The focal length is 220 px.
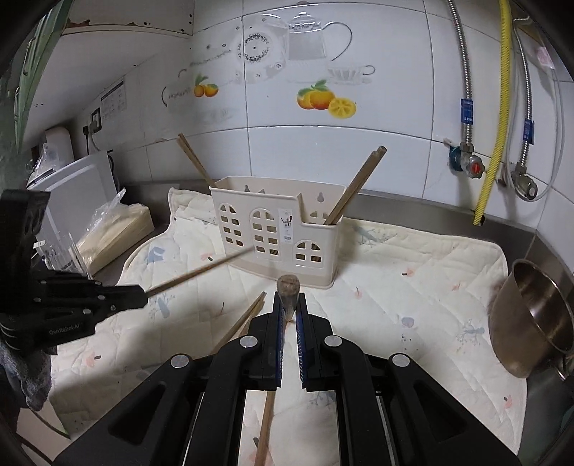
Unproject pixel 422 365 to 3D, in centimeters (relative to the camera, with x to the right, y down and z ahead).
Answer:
(16.5, 14.8, 20.0)

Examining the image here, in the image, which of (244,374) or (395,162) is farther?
(395,162)

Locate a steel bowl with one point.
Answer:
(527, 319)

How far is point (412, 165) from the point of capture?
315 millimetres

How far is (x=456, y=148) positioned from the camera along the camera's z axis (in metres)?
0.260

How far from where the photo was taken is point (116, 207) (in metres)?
0.440

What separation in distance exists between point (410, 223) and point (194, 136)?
1.553 feet

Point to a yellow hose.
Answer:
(504, 107)

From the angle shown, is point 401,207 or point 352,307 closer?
point 352,307

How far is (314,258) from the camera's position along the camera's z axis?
309 millimetres

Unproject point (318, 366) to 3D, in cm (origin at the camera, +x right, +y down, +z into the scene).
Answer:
(1.2, 4.5, 7.1)

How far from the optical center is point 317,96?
12.14 inches

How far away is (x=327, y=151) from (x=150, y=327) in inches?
15.86

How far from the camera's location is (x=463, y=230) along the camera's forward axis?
0.309m

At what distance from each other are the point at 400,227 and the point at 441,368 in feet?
0.800

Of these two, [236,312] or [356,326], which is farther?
[236,312]

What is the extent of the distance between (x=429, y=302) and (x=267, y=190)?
1.026 ft

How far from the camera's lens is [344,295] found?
1.032ft

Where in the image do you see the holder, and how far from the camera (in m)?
[276,237], 0.304 m

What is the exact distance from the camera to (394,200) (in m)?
0.337
